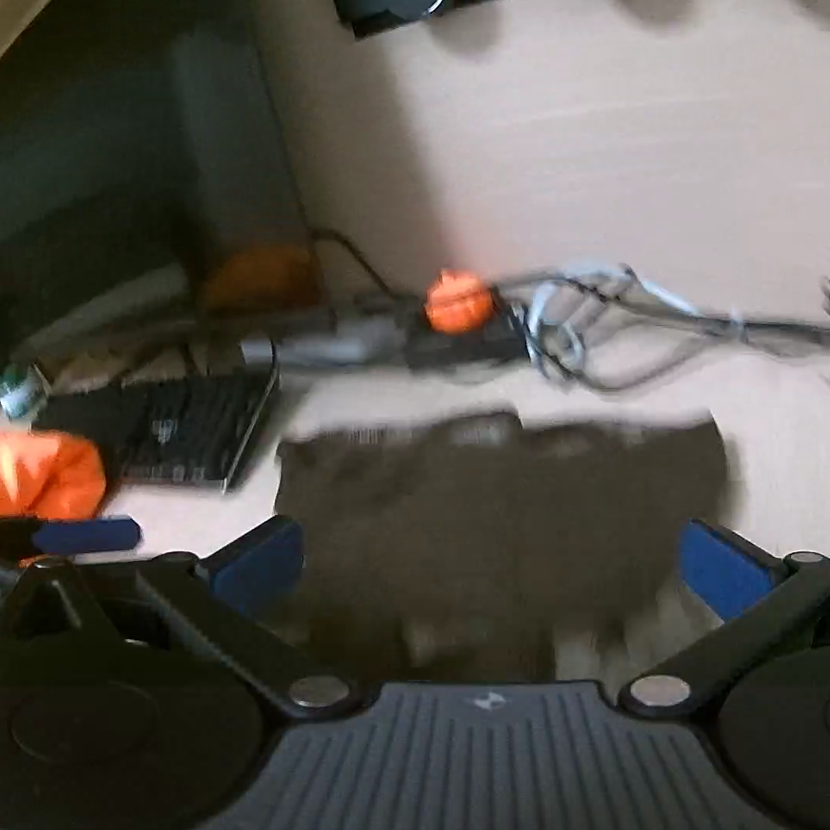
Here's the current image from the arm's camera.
Operator: If you crop this photo from the top edge downward, is the orange plug at [457, 302] the last of the two to be cut away, compared with the dark monitor at [120, 172]?
Options: no | yes
Robot: yes
Operator: For the orange plug at [457, 302] to have a smaller x coordinate than the dark monitor at [120, 172], which way must the x-axis increase across the image: right or left?
Options: left | right
Robot: left
Operator: Suppose a gust pushed the dark monitor at [120, 172] rightward in the camera's view. Would that bring it nearer to the orange plug at [457, 302] side to side?
Options: yes | no
Robot: yes
